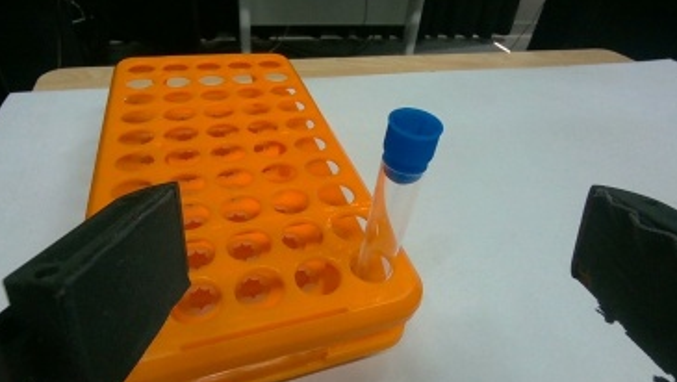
- When you look at this photo, can you tell me which of the two, the orange rack at pixel <227, 175> or the tube at pixel <401, 191>, is positioned farther away from the camera that took it? Tell me briefly.
- Probably the orange rack.
- Which one is deeper in the image, the spot at <0, 164> or the spot at <119, 191>? Tell me briefly.
- It would be the spot at <0, 164>.
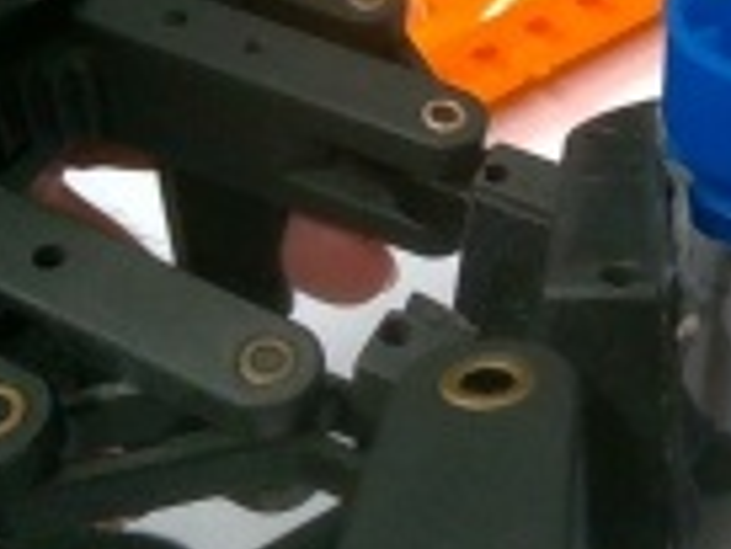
- When you look at this photo, can you tell me which of the two, the spot at <397, 194> or the spot at <680, 146>, is positioned farther away from the camera that took it? Tell me briefly.
- Probably the spot at <397, 194>.
- Which one is deeper in the image, the spot at <461, 386> or the spot at <29, 253>? Tell me briefly.
- It would be the spot at <29, 253>.
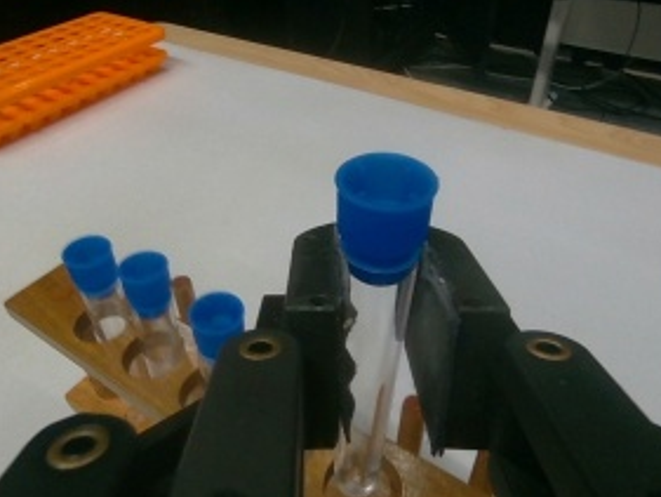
- When you look at this photo, can you tell me which of the two, the spot at <22, 366> or the spot at <24, 243>, is positioned farther away from the camera that took it? Tell me briefly.
- Probably the spot at <24, 243>.
- Which one is deeper in the image, the spot at <238, 109> or the spot at <525, 27>? Tell me briefly.
- It would be the spot at <525, 27>.
